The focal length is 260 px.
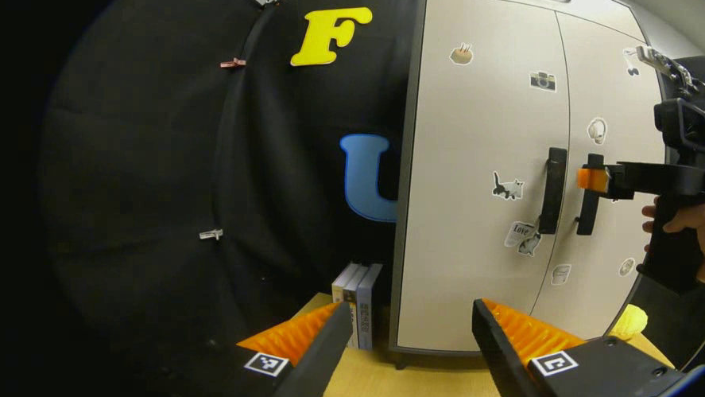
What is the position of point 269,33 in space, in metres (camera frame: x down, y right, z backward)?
(-0.744, -0.395, -0.808)

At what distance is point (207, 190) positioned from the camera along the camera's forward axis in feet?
2.735

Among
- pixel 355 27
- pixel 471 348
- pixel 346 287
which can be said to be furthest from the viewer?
pixel 355 27

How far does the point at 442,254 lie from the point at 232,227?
0.814 metres

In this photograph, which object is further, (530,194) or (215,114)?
(215,114)

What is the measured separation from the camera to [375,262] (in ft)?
2.868

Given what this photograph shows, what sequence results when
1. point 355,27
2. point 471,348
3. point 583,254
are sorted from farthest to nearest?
point 355,27 > point 471,348 > point 583,254

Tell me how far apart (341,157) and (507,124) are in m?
0.591

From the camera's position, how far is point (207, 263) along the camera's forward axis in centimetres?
83.8

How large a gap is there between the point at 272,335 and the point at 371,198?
744 millimetres

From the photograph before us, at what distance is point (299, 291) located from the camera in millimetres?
980

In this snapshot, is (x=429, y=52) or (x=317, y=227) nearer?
(x=429, y=52)

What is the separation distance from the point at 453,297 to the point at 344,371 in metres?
0.410

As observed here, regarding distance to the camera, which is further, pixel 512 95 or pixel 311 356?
pixel 512 95

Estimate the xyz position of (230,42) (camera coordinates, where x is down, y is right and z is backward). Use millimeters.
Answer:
(-656, -530, -733)

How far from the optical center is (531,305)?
35.3 cm

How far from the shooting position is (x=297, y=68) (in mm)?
824

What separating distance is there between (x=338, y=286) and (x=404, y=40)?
0.898 meters

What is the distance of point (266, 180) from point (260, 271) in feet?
1.418

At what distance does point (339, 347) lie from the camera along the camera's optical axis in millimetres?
121

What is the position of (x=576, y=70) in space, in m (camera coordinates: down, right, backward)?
(-0.255, 0.370, -0.253)

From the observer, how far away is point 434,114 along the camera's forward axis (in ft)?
1.177

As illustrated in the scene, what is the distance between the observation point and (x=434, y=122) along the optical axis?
36.1 centimetres
